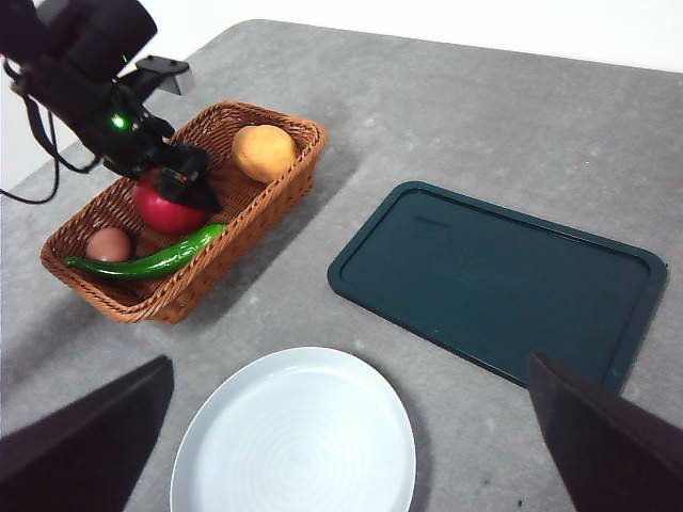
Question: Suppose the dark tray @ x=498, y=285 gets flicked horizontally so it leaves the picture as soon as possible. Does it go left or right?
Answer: Right

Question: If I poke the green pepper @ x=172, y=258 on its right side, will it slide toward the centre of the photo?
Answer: No

